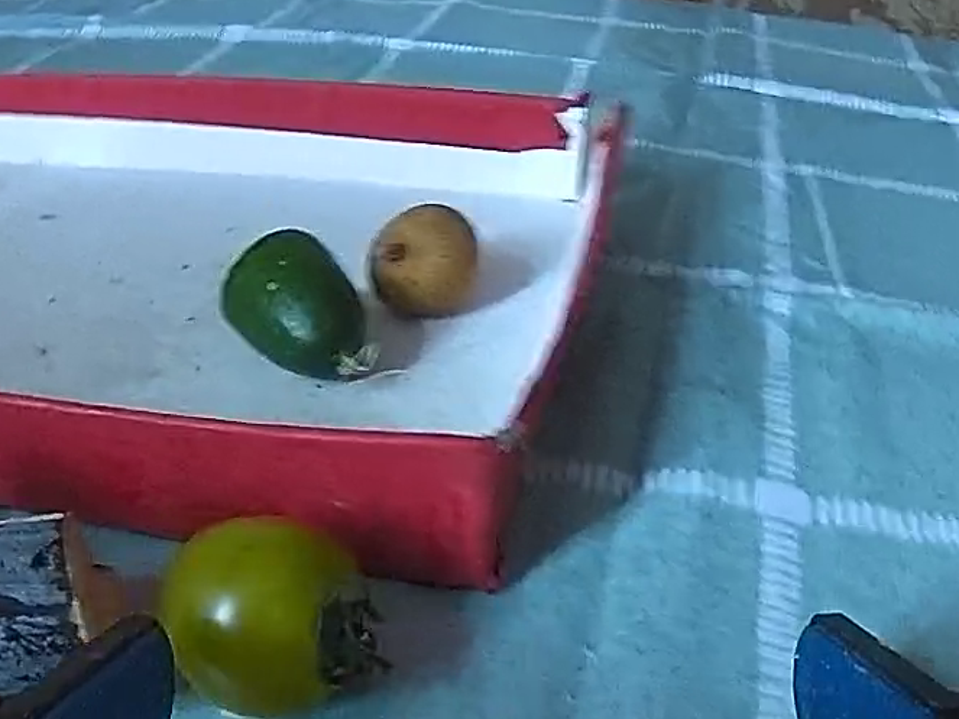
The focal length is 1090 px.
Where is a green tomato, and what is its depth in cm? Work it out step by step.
Pixel: (263, 617)
Edges: (233, 519), (306, 711)
Span in pixels = √((306 - 233)² + (711 - 519)²) = 205 px
Physical span ≈ 3.3 cm
Distance = focal length × physical span / span in pixels = 1090 × 3.3 / 205 = 17.5 cm
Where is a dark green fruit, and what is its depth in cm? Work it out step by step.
Pixel: (295, 303)
Edges: (242, 250), (367, 375)
Span in pixels = √((367 - 242)² + (375 - 250)²) = 177 px
Physical span ≈ 4.3 cm
Distance = focal length × physical span / span in pixels = 1090 × 4.3 / 177 = 26.5 cm
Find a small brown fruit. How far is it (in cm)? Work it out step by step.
Pixel: (423, 259)
Edges: (424, 204), (424, 318)
Span in pixels = 318 - 204 = 114 px
Physical span ≈ 2.9 cm
Distance = focal length × physical span / span in pixels = 1090 × 2.9 / 114 = 27.7 cm
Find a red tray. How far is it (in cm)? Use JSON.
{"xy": [148, 450], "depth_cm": 19.1}
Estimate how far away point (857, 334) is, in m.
0.292
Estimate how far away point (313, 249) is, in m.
0.258
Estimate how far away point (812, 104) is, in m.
0.471
